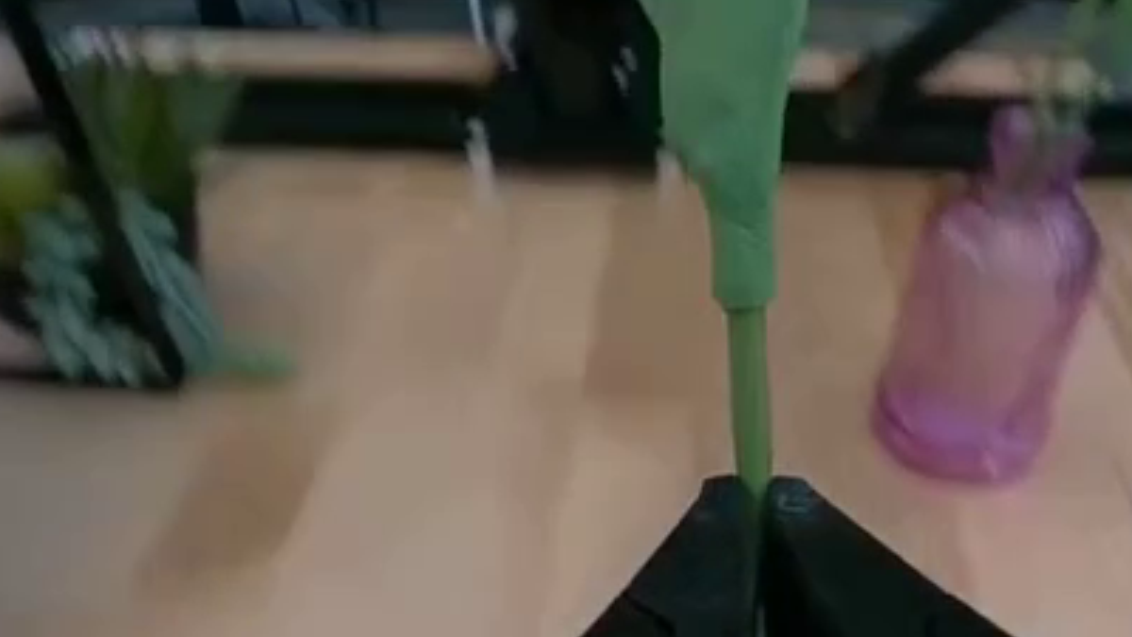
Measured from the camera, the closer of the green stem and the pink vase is the green stem.
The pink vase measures 5.6 cm across.
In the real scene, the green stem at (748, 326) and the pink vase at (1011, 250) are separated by 21.4 cm, point to point.
